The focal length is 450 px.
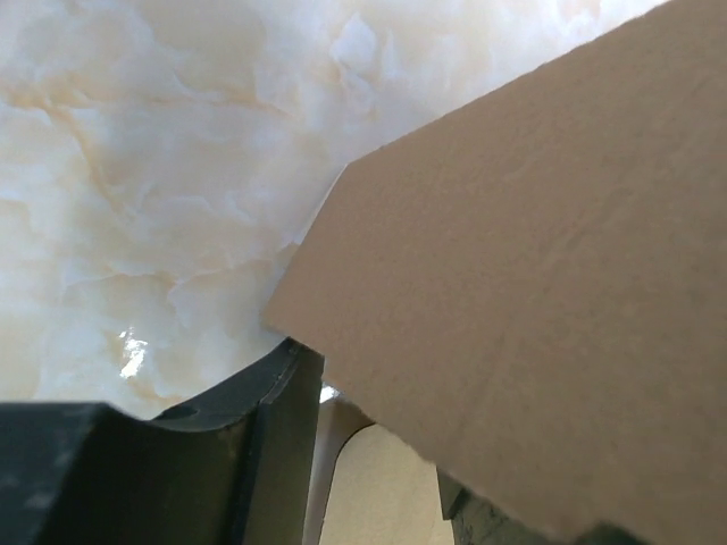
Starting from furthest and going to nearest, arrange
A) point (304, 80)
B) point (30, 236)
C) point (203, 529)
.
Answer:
point (304, 80) → point (30, 236) → point (203, 529)

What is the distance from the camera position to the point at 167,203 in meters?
0.128

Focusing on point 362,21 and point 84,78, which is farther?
point 362,21

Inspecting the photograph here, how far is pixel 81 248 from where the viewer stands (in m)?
0.121

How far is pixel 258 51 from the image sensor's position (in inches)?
5.24

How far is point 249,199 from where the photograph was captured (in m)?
0.137

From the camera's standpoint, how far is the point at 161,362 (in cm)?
13.3

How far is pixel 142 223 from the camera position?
0.126 m

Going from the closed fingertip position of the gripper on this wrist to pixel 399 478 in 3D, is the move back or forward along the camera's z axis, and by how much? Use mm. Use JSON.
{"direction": "forward", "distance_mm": 24}

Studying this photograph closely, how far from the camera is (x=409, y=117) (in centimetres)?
15.6

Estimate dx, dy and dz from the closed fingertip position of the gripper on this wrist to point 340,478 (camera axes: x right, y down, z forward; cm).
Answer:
(-1.2, 5.7, 1.4)

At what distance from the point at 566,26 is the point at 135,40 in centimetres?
16.0

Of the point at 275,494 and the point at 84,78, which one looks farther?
the point at 84,78

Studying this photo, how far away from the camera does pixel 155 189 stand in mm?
127

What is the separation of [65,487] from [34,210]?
0.370 feet

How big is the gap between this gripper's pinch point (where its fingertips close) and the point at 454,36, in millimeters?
109

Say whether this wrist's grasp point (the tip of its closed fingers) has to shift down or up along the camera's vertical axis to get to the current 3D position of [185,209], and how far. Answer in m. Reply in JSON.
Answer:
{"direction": "up", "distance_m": 0.038}

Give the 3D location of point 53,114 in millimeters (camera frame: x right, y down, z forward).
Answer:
(-83, -42, 115)

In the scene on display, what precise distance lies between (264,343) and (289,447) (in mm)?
69

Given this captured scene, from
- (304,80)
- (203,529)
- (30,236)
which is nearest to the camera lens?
(203,529)

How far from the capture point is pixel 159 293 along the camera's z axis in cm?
13.1

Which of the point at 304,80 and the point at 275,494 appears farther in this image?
the point at 304,80

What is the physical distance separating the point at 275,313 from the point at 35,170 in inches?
2.90

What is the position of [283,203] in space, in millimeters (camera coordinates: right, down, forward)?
(-27, -22, 142)

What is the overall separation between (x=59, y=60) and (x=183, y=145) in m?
0.035

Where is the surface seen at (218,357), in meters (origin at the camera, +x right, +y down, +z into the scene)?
(-0.048, 0.027, 0.140)

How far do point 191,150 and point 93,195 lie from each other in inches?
1.15
